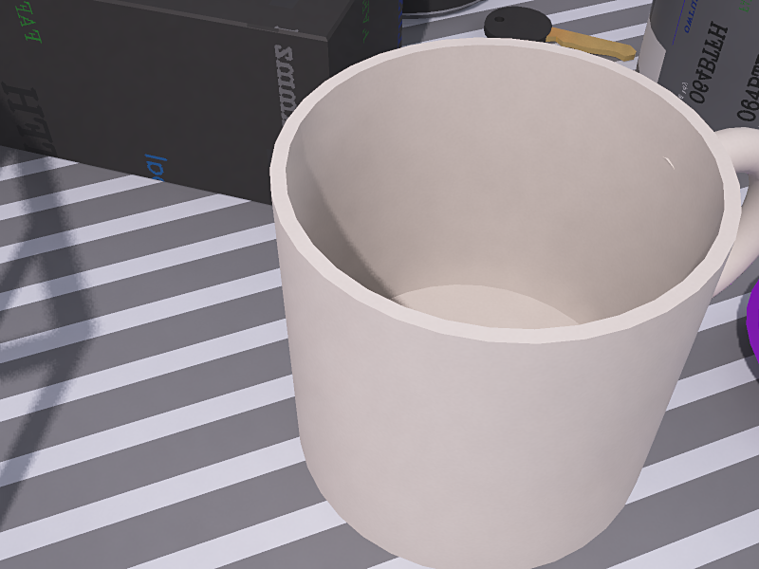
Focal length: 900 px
What's the distance from my viewpoint to point (x=274, y=311) (cm)? Just the number.
25.7
Which one's nearer, the mug @ (x=496, y=240) or the key @ (x=544, y=31)?
mug
Compute the norm of the vector from point (x=636, y=27) to the mug @ (x=496, y=240). (in cm) Just the number.
16.3
For this image, determine the depth of point (x=703, y=85). (in cm) Just the number.
28.7
